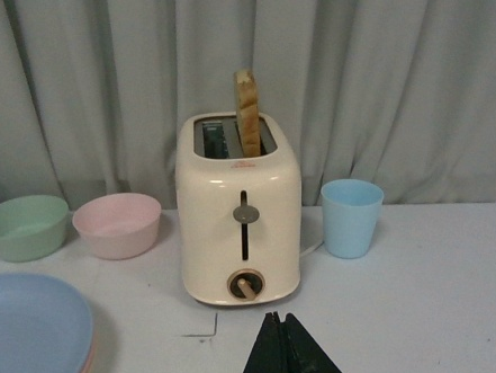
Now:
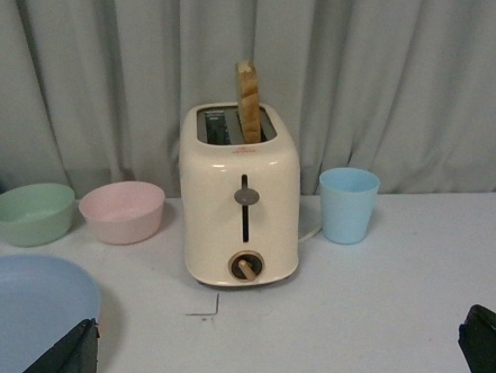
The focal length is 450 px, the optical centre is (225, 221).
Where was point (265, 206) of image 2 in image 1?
[266, 223]
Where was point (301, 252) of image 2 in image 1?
[303, 268]
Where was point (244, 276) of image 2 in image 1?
[244, 295]
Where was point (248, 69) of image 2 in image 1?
[246, 79]
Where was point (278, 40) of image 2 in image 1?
[278, 47]
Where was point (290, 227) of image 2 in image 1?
[292, 243]
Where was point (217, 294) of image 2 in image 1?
[216, 313]
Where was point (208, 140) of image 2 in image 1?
[206, 153]
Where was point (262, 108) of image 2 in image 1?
[262, 119]
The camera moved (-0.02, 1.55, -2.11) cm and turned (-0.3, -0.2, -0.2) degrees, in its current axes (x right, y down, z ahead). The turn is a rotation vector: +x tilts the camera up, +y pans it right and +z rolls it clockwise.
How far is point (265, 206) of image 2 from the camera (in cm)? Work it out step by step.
Same point in image 1: (266, 223)
Lens distortion: small
Without the rotation = (266, 223) rotated by (0.3, 0.2, 0.2) degrees = (268, 221)
Shift in y = 221 - 206 = 15 px
Pixels from centre = 221 - 221 = 0 px
Depth = (focal length * move down - pixels from centre * move ahead) / shift = (450 * 1.55 - 0 * (-2.11)) / 15 = (697.5 - 0) / 15 = 697.5 / 15 = 46.5 cm
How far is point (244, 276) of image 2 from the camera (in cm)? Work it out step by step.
Same point in image 1: (244, 295)
Lens distortion: small
Without the rotation = (244, 295) rotated by (0.3, 0.2, 0.2) degrees = (245, 293)
Shift in y = 293 - 276 = 17 px
Pixels from centre = 293 - 221 = 72 px
Depth = (focal length * move down - pixels from centre * move ahead) / shift = (450 * 1.55 - 72 * (-2.11)) / 17 = (697.5 - (-151.92)) / 17 = 849.42 / 17 = 50.0 cm
